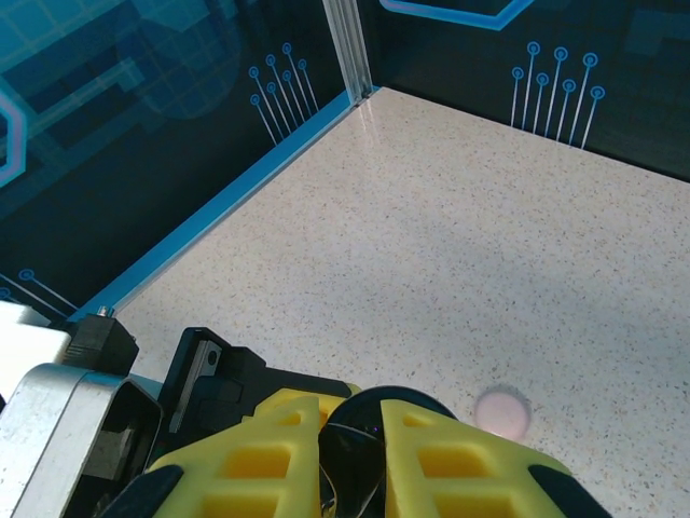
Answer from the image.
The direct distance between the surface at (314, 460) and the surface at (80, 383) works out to 6.6 cm.
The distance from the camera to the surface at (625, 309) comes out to 44.9 cm.
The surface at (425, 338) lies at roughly 48.3 cm from the camera.
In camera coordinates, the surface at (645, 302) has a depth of 44.8 cm.
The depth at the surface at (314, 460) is 6.6 cm.
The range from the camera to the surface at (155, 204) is 66.6 cm.
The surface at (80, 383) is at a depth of 9.8 cm.
